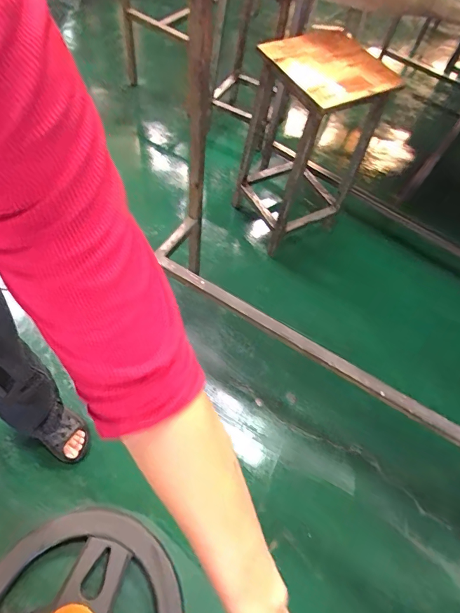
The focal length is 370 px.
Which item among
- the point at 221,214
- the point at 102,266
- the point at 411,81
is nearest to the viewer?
the point at 102,266

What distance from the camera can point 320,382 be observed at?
1161 millimetres

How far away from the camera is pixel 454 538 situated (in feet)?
3.352

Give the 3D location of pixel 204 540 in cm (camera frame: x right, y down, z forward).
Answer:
(-1.9, 17.6, 28.9)

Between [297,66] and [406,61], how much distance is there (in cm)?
129.1

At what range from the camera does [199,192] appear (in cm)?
100.1

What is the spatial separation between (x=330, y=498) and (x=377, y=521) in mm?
132

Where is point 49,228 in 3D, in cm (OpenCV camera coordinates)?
(-8.3, -3.6, 16.9)

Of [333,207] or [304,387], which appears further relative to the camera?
[333,207]

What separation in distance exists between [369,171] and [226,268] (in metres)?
0.937

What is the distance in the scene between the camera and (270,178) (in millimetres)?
1576

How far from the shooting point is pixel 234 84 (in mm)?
1786

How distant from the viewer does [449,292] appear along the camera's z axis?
1.461 m

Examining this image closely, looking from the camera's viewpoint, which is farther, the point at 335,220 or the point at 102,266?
the point at 335,220

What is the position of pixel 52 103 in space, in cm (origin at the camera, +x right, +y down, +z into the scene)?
(-7.3, -8.3, 15.0)

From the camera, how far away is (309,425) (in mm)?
1134

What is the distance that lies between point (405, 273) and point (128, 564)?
1.329 meters

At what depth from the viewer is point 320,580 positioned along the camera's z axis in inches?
37.50

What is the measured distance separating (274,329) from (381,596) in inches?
27.48

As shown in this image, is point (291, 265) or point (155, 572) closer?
point (155, 572)

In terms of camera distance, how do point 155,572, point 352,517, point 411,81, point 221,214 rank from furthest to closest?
point 411,81, point 221,214, point 352,517, point 155,572

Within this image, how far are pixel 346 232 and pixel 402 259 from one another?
24.5 cm

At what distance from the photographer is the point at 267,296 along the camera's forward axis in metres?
1.488
